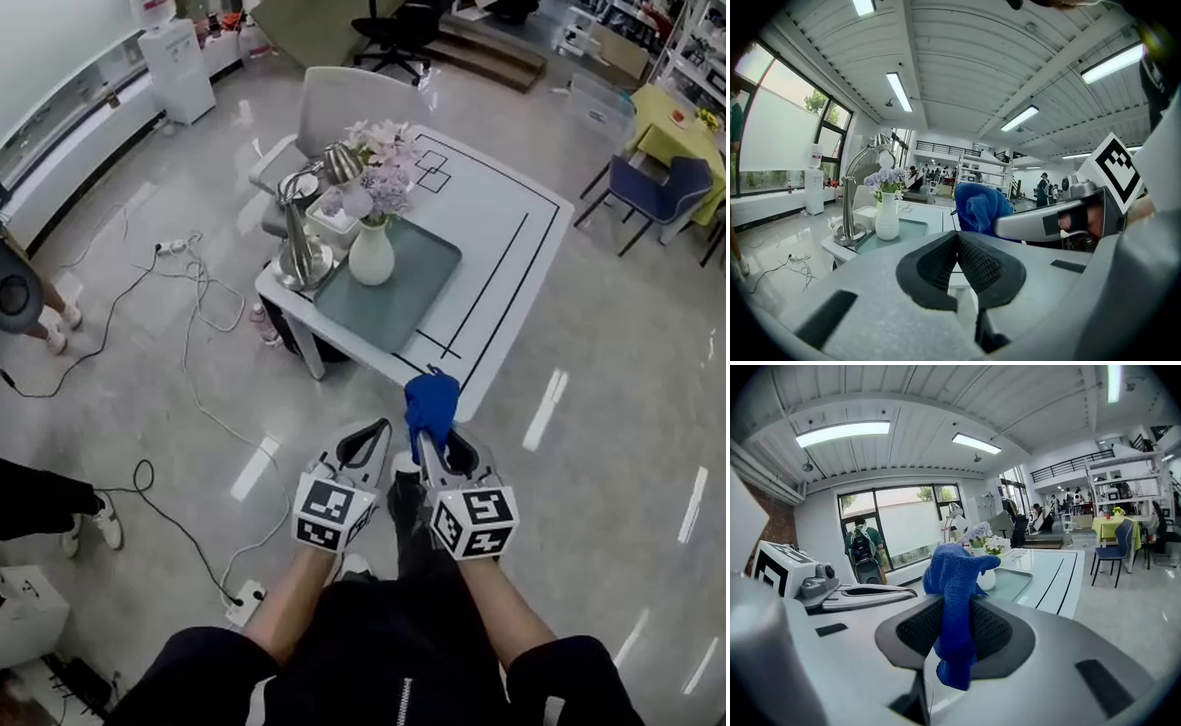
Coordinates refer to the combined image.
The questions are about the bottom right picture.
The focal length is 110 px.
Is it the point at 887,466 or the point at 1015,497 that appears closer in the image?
the point at 887,466

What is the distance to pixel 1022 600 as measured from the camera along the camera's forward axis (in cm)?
37.4

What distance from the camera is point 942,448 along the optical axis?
2.03 meters

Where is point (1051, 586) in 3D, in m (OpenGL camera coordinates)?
(0.398, -0.173, -0.378)

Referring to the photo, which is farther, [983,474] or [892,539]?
[983,474]

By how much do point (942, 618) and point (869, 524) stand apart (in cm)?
321.3

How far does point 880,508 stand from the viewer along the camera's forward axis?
8.261ft

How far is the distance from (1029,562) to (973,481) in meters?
3.79

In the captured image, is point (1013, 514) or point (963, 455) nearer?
point (963, 455)

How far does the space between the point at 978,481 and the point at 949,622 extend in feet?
14.52

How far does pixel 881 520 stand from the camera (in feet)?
8.39

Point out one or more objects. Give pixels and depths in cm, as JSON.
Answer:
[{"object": "cloth", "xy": [954, 570], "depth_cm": 9.9}]

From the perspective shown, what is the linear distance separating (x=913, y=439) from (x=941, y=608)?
258.7cm

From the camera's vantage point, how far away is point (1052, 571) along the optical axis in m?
0.47

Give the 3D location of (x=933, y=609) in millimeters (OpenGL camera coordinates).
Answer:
(-17, -50, -82)

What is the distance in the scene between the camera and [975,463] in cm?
294.4

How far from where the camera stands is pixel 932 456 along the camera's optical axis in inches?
88.80

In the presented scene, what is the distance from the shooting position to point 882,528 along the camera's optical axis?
257.8 cm
